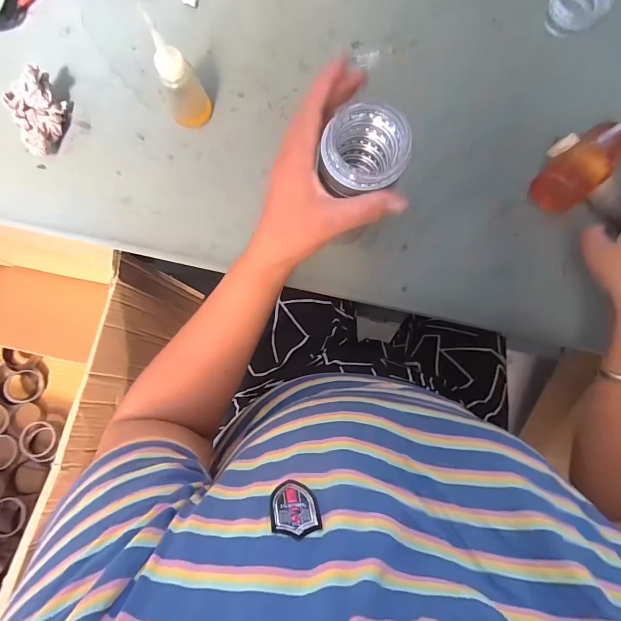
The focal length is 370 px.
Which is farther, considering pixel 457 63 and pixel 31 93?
pixel 457 63

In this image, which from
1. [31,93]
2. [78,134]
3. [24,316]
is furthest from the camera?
[24,316]

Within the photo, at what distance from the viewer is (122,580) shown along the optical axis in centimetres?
18.1

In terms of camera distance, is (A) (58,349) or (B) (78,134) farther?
(A) (58,349)

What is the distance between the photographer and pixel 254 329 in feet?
1.107

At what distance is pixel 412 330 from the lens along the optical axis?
64.6 centimetres

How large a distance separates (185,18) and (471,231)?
456mm

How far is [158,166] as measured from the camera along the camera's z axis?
17.75 inches

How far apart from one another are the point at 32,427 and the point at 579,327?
1021mm

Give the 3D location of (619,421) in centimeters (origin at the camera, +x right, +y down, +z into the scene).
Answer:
(29.8, 10.6, 37.5)

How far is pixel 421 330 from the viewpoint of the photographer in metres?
0.634

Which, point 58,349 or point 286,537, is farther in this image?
point 58,349

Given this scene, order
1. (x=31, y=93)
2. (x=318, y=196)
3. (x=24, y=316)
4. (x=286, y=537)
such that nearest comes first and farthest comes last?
(x=286, y=537) < (x=318, y=196) < (x=31, y=93) < (x=24, y=316)

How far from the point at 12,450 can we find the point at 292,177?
930mm

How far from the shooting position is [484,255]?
441 millimetres

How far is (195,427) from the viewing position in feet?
1.175

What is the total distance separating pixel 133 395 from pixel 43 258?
857 millimetres

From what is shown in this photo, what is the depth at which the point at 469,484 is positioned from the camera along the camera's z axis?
10.48 inches

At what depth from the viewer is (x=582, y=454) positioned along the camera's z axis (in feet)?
1.343

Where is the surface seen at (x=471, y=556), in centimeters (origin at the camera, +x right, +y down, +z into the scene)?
(9.8, 15.0, 23.6)

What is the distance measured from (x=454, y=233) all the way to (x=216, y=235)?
0.286 metres

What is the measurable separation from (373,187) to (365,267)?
7.55 inches

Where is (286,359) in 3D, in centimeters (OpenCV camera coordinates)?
(-3.3, 6.4, 48.7)
